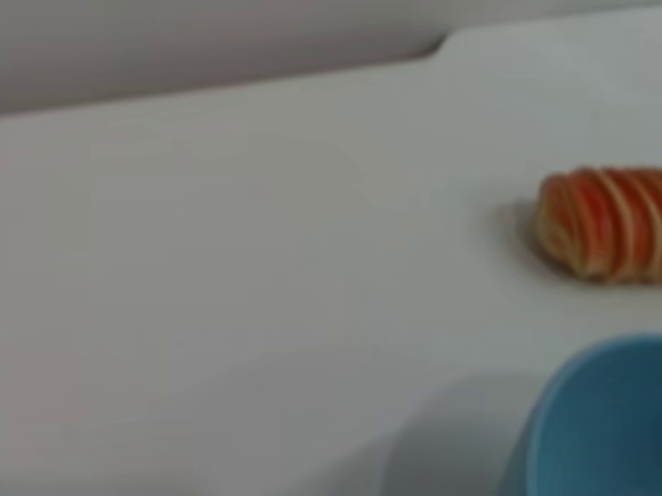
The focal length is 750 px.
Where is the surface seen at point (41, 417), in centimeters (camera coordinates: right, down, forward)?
(-9.3, 5.5, 24.5)

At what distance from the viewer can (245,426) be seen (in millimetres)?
265

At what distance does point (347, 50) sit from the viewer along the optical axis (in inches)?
18.32

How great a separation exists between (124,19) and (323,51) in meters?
0.14

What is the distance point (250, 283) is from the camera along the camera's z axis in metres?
0.31

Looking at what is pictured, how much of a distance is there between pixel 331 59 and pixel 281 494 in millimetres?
289

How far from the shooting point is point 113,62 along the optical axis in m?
0.37

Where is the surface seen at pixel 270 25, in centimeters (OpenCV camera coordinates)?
(-3.3, -12.3, 41.3)

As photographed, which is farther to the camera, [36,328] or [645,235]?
[645,235]

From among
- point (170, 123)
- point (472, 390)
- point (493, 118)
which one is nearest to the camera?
point (472, 390)

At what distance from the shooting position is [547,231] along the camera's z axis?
0.36 metres

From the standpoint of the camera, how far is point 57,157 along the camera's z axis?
12.78 inches

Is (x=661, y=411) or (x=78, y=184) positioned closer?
(x=661, y=411)

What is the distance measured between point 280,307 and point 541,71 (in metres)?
0.30

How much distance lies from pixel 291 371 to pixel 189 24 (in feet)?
0.64

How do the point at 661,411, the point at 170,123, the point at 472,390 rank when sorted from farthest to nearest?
the point at 170,123, the point at 472,390, the point at 661,411

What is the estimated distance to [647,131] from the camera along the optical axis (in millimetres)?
492

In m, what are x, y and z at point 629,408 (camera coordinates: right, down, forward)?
(0.096, 0.052, 0.249)

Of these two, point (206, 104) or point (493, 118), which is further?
point (493, 118)

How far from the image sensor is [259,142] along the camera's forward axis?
1.220ft

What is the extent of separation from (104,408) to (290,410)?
65mm

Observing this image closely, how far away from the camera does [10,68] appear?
1.127 ft

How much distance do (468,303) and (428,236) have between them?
0.133ft
